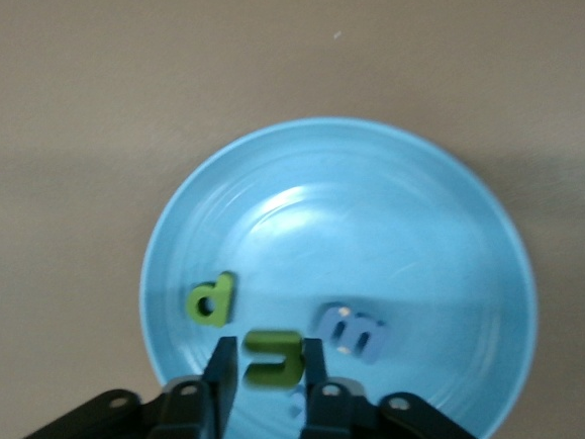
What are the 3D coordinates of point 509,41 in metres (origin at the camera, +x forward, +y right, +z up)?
(0.194, 0.108, 0.088)

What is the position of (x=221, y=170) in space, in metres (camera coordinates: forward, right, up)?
(0.206, -0.037, 0.026)

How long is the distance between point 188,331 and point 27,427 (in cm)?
15.5

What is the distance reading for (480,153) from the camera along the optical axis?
20.2 cm

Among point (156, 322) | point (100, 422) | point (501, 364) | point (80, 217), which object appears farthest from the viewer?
point (80, 217)

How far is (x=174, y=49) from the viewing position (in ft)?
0.73

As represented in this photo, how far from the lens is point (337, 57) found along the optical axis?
208mm

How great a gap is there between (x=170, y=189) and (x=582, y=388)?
0.832 ft

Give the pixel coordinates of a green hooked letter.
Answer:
(292, 359)

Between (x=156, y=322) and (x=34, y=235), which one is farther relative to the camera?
(x=34, y=235)

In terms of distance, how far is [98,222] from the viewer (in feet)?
0.80

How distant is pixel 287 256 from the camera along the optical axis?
220 mm

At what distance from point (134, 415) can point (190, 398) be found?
0.01 metres

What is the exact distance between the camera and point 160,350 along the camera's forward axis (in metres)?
0.22

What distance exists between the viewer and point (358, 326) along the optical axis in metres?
0.21

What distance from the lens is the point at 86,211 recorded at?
24.3 cm

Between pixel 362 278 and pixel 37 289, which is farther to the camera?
pixel 37 289

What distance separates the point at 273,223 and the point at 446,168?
0.09 metres
